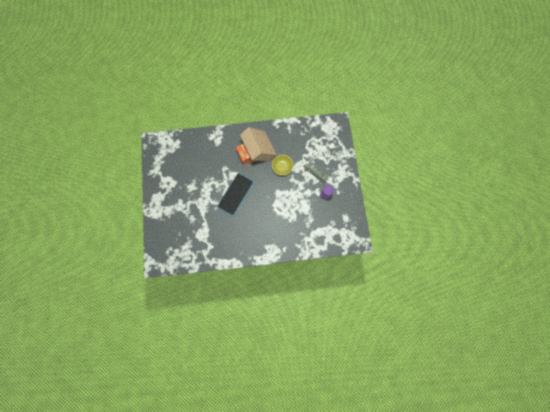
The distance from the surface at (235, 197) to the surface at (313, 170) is 29 centimetres.
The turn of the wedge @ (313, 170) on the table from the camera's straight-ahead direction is 51 degrees.
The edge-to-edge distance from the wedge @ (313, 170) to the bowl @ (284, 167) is 4 centimetres.
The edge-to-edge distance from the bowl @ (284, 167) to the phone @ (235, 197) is 8 centimetres.
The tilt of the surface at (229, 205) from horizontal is 0 degrees.
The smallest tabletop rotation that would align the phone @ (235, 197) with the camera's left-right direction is 60 degrees.
